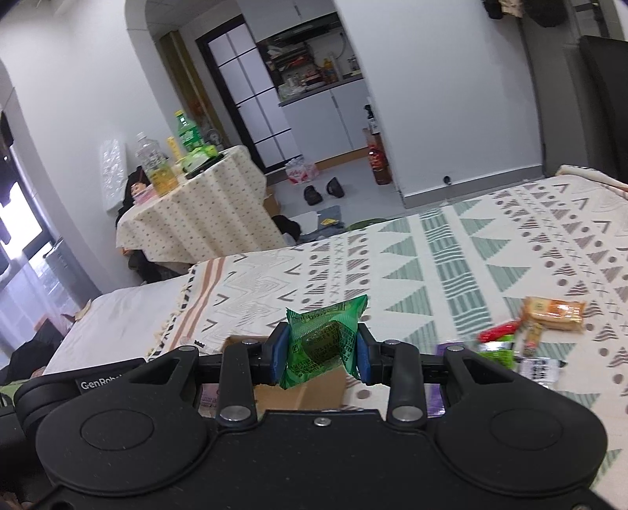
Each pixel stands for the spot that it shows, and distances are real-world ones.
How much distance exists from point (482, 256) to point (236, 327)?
49.2cm

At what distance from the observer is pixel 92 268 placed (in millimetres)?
1359

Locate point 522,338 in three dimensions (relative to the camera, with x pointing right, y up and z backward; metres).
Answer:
(0.259, -0.105, -0.306)

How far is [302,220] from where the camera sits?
77.72 inches

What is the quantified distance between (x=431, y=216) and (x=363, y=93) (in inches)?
85.53

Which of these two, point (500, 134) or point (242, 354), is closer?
point (242, 354)

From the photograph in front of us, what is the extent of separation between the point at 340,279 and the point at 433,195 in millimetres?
1198

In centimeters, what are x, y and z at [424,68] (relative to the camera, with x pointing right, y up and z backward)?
(51.0, 94.4, -117.3)

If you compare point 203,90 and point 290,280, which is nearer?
point 290,280

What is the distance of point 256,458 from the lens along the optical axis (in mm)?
44

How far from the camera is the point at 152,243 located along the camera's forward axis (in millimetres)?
847

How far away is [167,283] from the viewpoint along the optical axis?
855 mm

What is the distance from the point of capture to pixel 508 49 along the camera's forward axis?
39.20 inches

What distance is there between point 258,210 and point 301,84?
2.131m

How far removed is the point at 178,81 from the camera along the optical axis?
2599mm

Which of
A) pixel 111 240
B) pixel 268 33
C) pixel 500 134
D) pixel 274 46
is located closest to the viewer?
pixel 500 134

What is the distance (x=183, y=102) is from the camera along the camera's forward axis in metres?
2.724
